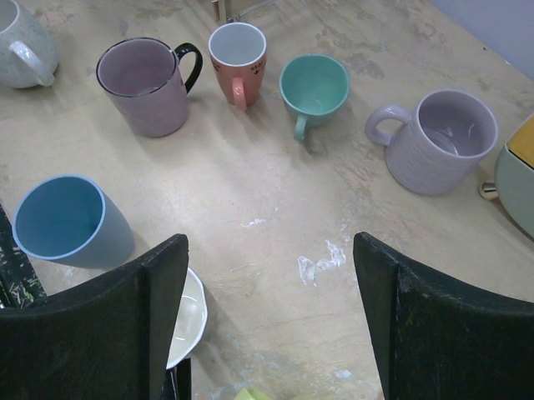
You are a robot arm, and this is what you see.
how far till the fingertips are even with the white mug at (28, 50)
0.30m.

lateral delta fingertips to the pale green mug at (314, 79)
0.06m to the right.

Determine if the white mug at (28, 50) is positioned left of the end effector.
Yep.

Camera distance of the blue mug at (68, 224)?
0.33m.

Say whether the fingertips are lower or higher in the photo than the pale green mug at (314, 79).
Lower.

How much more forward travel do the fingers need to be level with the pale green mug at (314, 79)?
0.32m.

